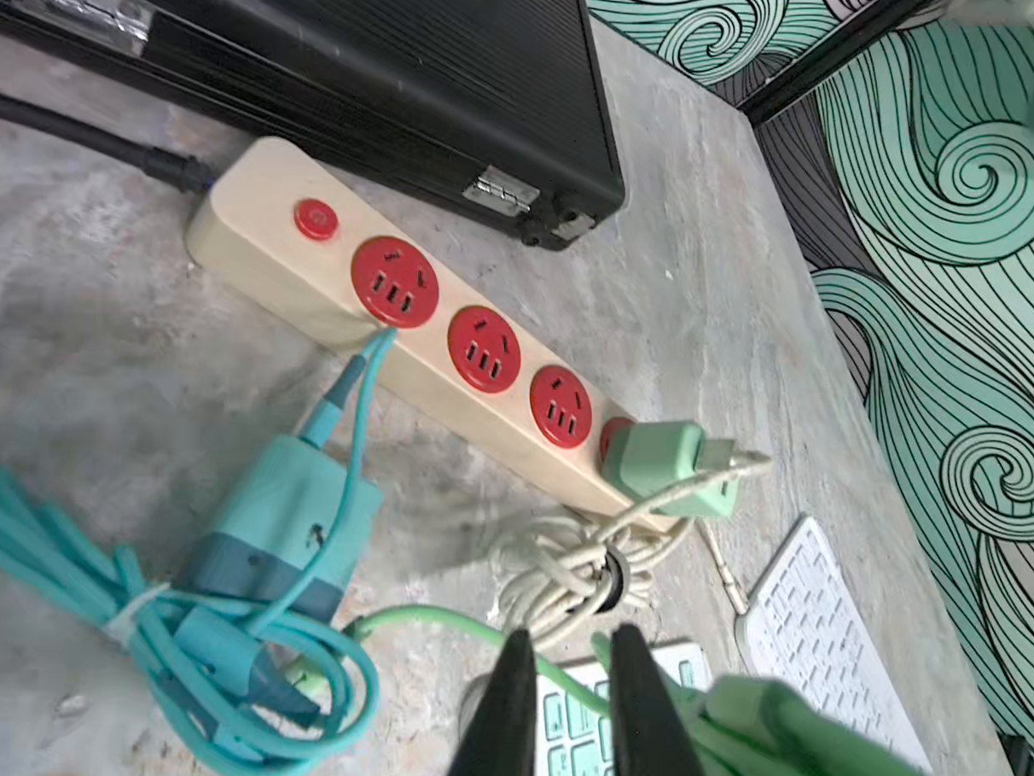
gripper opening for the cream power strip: 2 in.
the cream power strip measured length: 7 in.
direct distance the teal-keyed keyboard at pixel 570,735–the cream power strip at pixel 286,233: 8 in.
